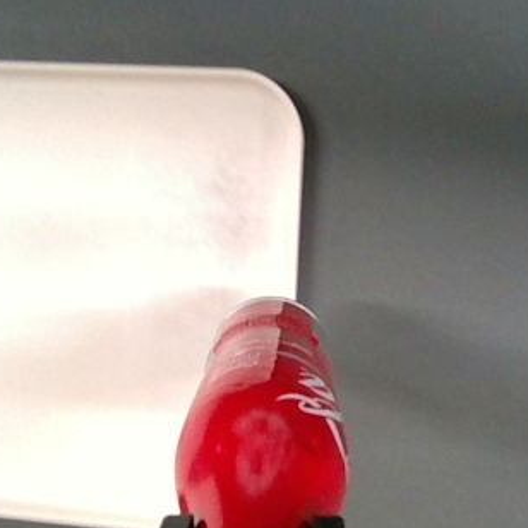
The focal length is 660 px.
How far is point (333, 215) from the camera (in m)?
0.349
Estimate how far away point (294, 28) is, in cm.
32.7
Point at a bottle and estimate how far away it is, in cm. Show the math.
Pixel: (261, 446)
Opposite edges: (182, 513), (338, 513)
Apparent span = 338 − 182 = 156 px
Real span ≈ 3.8 cm
Depth = focal length × real span ÷ apparent span = 660 × 3.8 ÷ 156 = 16.1 cm
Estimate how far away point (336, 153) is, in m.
0.341
